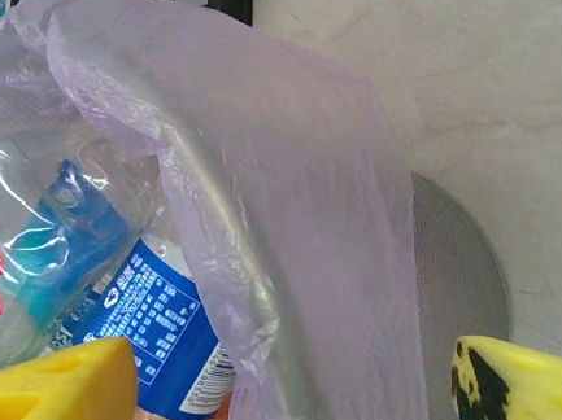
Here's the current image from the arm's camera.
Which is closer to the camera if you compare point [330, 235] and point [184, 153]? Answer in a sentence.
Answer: When point [330, 235] and point [184, 153] are compared by distance to the camera, the closer is point [184, 153].
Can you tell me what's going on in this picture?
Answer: Two yellow gripper fingers are held over a mesh bin lined with a thin purple plastic bag, with a blue-labelled bottle and clear plastic packaging inside.
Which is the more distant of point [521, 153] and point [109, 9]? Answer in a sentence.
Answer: Of point [521, 153] and point [109, 9], the more distant from the viewpoint is point [521, 153].
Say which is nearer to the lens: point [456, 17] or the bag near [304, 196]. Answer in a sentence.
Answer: Measured from the camera, the closer of point [456, 17] and the bag near [304, 196] is the bag near [304, 196].
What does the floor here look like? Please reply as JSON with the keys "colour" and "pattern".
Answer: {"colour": "light grey-beige", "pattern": "faint marble-like veining"}
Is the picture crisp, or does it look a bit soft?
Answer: A bit soft
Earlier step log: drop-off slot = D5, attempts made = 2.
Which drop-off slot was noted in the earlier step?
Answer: D5
